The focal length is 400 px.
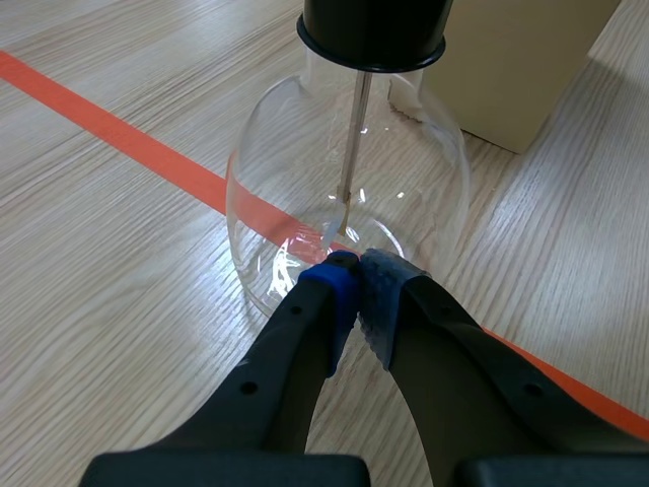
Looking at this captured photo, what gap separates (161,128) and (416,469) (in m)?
0.23

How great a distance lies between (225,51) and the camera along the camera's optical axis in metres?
0.31

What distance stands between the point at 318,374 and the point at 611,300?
0.18 metres

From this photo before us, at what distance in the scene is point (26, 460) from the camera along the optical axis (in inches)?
5.69

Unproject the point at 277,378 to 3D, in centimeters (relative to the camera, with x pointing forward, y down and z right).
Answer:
(7.0, 2.2, -0.9)

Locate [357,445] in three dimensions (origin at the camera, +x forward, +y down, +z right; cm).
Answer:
(15.4, 7.5, 1.2)

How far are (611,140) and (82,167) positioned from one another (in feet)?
1.13

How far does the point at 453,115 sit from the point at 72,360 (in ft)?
0.83

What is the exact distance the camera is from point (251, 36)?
32.2cm

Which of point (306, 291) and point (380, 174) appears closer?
point (306, 291)

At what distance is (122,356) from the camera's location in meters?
0.17

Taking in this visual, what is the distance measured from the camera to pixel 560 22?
0.654 ft

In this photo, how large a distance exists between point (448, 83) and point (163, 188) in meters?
0.18

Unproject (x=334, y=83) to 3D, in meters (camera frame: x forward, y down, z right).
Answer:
(0.105, -0.045, 0.002)

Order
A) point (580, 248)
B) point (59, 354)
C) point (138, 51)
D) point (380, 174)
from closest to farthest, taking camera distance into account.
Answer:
point (380, 174) → point (59, 354) → point (580, 248) → point (138, 51)

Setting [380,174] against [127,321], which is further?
[127,321]

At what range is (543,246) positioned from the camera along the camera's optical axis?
0.22 metres

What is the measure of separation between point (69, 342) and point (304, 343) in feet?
0.46

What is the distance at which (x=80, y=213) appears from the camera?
209mm

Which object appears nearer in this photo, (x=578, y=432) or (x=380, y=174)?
(x=578, y=432)

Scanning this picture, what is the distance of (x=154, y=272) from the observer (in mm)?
191

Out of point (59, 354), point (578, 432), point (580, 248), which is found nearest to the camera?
point (578, 432)

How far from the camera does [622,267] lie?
21.2 cm
